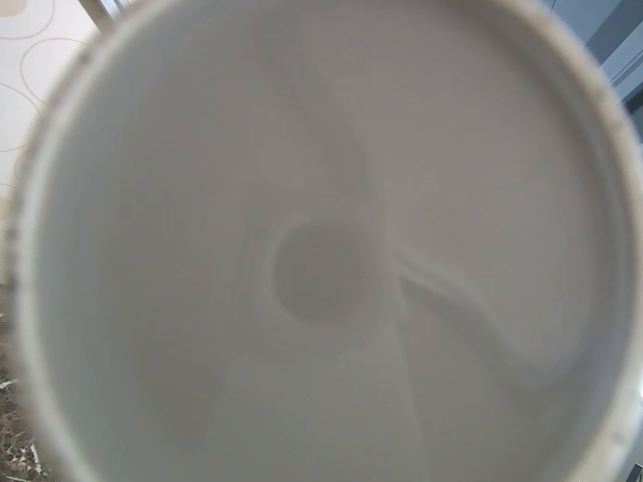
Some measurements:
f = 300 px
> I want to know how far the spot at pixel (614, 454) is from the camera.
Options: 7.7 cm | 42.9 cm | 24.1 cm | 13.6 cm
7.7 cm
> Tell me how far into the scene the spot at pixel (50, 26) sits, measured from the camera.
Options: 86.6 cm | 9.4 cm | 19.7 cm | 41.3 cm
41.3 cm
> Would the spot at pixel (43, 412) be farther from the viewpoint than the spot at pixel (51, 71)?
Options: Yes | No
No
